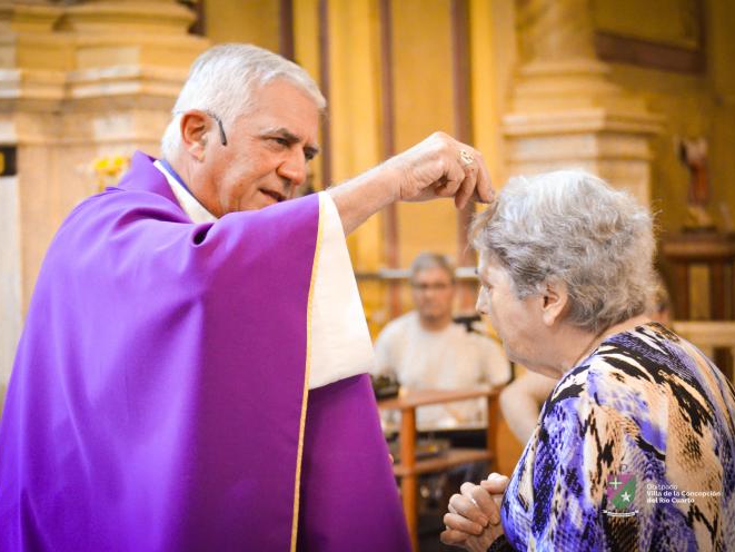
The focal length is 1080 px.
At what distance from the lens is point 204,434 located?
1.80 m

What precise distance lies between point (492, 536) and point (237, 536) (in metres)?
0.58

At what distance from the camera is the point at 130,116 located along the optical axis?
5664mm

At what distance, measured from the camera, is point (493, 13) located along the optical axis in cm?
811

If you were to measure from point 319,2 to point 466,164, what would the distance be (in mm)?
6211

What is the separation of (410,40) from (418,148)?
635 centimetres

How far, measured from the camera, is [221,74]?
2259mm

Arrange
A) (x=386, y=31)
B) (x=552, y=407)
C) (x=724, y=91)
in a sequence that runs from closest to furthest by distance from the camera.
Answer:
(x=552, y=407), (x=386, y=31), (x=724, y=91)

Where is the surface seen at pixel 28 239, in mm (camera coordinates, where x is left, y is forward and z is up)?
(1739, 5538, 185)

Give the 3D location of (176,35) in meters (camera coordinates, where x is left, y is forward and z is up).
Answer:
(1.06, 5.99, 1.33)

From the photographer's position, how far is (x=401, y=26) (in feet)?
26.8

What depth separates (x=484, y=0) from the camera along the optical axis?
812 cm

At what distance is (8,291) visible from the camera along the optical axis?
552cm

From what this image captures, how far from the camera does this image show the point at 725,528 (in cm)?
185

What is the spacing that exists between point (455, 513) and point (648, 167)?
5.79 m

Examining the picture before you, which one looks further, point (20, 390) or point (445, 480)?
point (445, 480)

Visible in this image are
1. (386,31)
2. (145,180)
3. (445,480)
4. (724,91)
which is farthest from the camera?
(724,91)

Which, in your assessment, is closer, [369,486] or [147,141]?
[369,486]

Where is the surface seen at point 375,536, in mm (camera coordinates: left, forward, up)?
(-15, 2057, -495)

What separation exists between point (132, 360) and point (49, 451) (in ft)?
0.97

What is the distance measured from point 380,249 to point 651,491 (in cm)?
637

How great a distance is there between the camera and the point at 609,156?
24.2 ft

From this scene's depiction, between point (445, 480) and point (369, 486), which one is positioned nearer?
point (369, 486)
